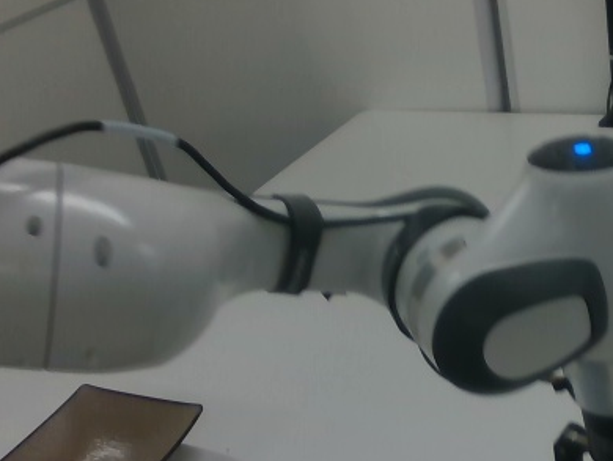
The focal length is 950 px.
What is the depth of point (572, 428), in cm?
75.0
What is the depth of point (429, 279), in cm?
58.4
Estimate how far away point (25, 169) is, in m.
0.477
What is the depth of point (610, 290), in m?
0.589
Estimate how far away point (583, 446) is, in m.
0.739
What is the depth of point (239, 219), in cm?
57.8
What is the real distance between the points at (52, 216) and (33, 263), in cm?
2.5
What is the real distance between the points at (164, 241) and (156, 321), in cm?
4.1
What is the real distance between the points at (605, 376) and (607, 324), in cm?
4.2
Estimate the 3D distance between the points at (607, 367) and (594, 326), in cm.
5.1
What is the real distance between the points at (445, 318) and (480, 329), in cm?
2.2
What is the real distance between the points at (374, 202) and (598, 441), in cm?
23.2
